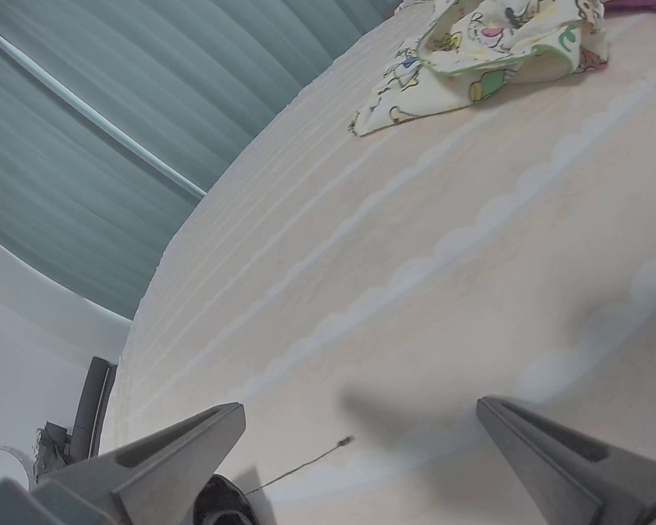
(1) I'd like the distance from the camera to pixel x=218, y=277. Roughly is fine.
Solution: Estimated at 36 cm.
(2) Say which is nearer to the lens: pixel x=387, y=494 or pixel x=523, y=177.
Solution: Going with pixel x=387, y=494.
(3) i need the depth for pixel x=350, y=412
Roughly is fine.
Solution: Somewhere near 11 cm.
